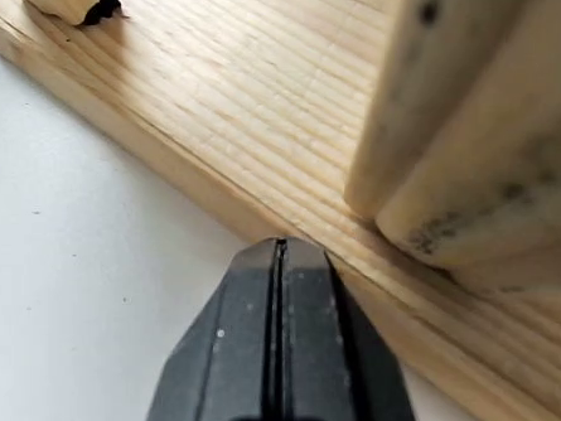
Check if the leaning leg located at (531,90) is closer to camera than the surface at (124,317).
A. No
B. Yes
B
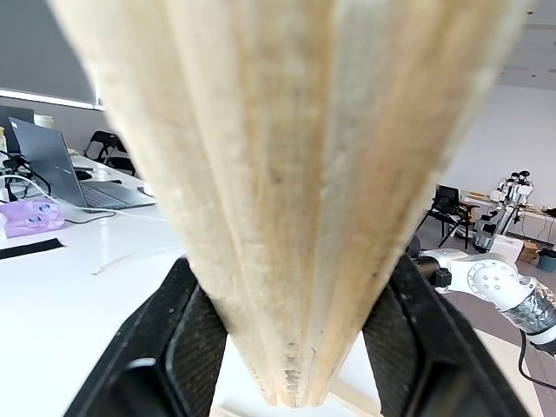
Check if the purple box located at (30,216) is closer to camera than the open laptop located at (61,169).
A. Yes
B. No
A
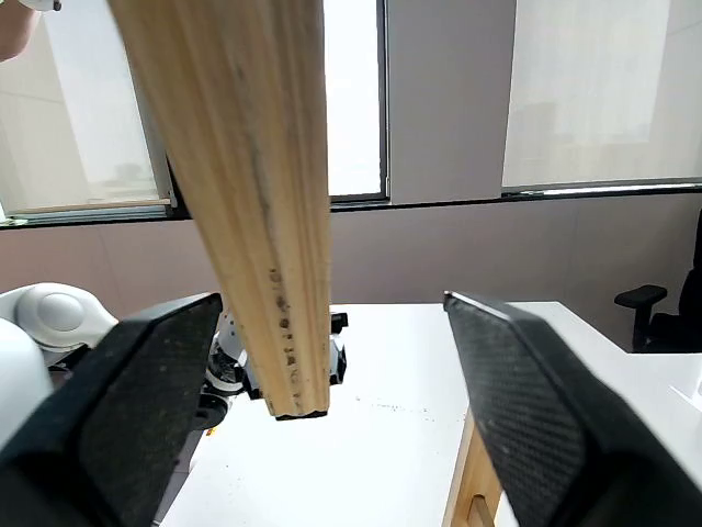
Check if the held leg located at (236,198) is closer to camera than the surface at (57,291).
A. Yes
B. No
A
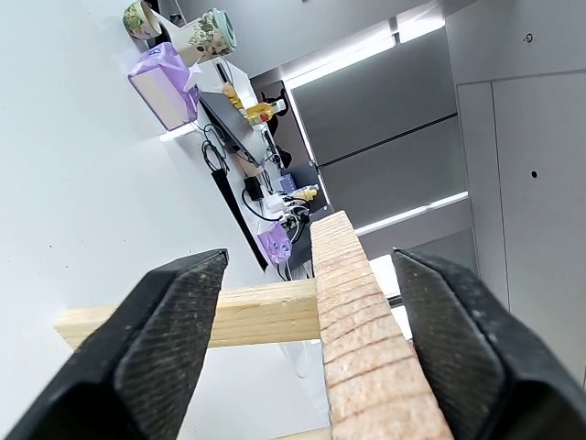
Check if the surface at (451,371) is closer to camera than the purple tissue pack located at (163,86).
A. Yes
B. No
A
